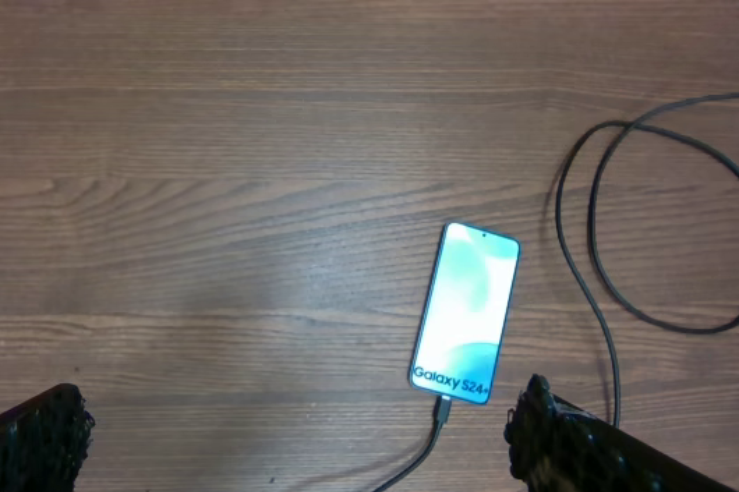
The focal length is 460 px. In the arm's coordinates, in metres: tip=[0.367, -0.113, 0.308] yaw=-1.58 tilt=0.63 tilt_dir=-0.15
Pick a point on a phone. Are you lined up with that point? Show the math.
Phone: pixel (476, 271)
Spot straight below the gripper: (269, 348)
Gap right in the image ≈ 0.190 m
Gap up in the image ≈ 0.073 m
Image right, in the arm's axes = (cos(yaw), sin(yaw)) = (cos(-1.58), sin(-1.58)) = (-0.009, -1.000)
Image up, in the arm's axes = (-sin(yaw), cos(yaw)) = (1.000, -0.009)
Move = gap right × image right + gap up × image up = 0.190 × (-0.009, -1.000) + 0.073 × (1.000, -0.009) = (0.071, -0.191) m
Target = tip + move = (0.367, -0.113) + (0.071, -0.191) = (0.438, -0.304) m
Length of the move = √(0.071² + (-0.191)²) = 0.204 m
Lined up (within 0.02 m)? 0.204 ≥ 0.02, so no
